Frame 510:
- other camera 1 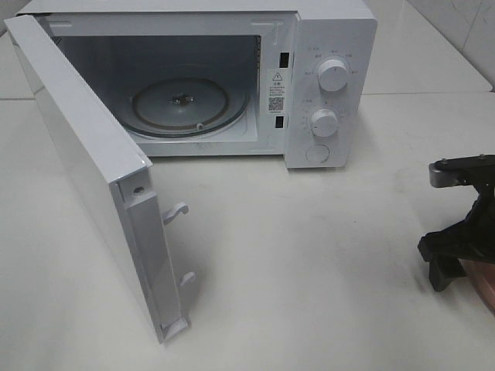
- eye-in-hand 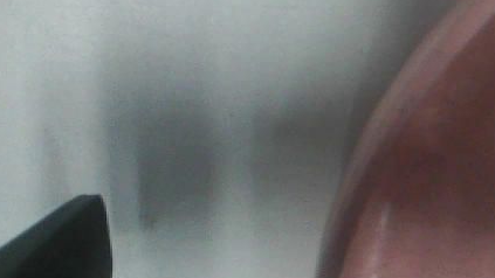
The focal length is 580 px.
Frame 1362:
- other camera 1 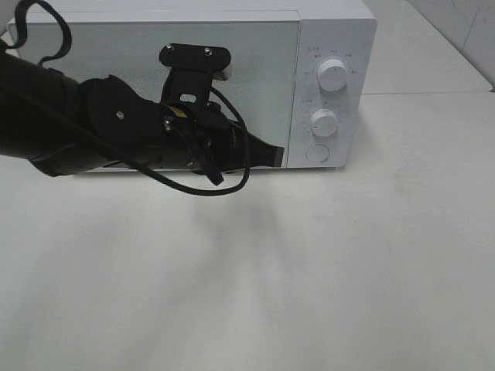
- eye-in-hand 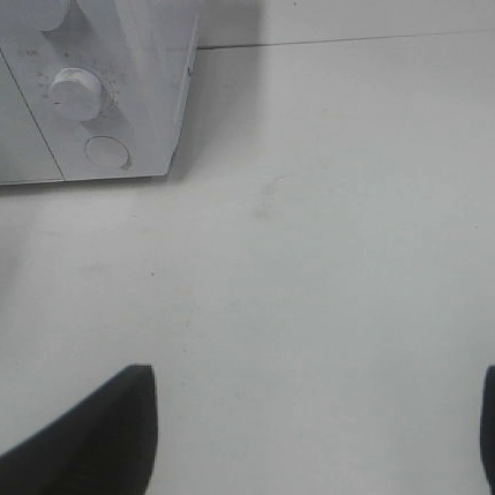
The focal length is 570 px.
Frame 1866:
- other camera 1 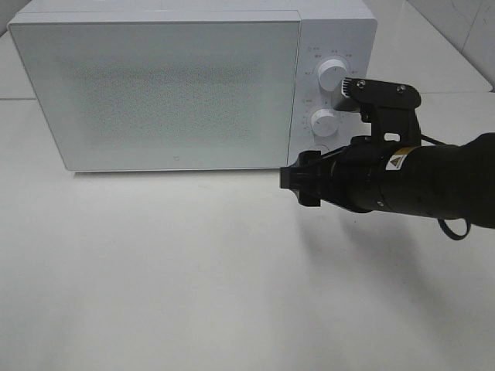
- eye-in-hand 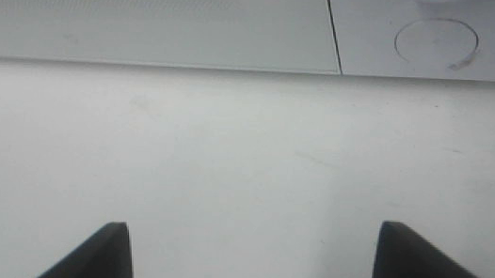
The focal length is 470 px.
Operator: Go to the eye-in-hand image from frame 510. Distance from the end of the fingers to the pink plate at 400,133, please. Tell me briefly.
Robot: Estimated at 1.1 inches.
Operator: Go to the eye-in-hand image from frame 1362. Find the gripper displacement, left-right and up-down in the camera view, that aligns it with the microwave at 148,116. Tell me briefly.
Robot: 5.2 inches to the left and 0.4 inches up.
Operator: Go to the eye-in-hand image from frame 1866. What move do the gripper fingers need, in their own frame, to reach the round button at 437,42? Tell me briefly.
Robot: Go 3.5 inches to the right, 1.3 inches up and 4.6 inches forward.
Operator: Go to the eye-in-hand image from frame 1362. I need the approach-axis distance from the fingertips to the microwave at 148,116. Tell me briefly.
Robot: 15.1 inches.
